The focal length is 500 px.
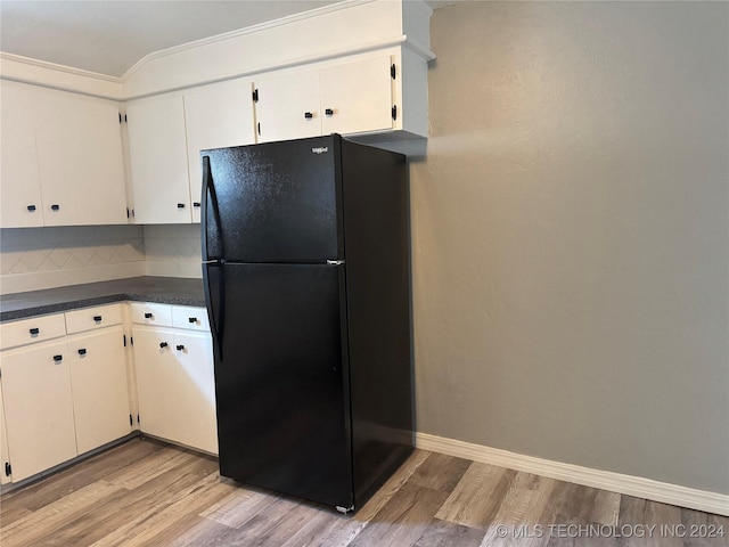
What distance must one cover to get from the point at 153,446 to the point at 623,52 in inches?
121

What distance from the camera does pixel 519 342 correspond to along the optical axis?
2.46m

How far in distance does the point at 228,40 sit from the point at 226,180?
94 centimetres

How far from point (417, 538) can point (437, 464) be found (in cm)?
61

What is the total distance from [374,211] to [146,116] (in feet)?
5.68

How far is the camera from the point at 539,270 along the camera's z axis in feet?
7.79

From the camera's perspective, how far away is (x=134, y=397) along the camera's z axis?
9.52ft

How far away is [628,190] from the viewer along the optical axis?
2141 mm

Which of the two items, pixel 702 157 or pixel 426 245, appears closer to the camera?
pixel 702 157

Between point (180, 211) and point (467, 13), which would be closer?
point (467, 13)

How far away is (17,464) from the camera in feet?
7.86

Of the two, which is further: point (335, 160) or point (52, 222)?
point (52, 222)

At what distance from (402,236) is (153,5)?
1.62 meters

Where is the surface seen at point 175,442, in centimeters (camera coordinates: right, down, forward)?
(-105, 94, 281)

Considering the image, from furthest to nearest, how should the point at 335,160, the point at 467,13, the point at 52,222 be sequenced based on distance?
1. the point at 52,222
2. the point at 467,13
3. the point at 335,160

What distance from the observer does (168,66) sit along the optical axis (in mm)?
2934

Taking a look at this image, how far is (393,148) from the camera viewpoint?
267 centimetres

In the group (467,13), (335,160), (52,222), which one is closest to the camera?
(335,160)

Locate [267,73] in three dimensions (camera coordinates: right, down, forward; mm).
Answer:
(-502, -1030, 2602)

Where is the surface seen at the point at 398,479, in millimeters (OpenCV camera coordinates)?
(165, 1008, 2475)

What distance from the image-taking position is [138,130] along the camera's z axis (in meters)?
3.15

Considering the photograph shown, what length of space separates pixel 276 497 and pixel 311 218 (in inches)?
51.8

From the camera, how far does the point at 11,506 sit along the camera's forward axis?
7.57 feet
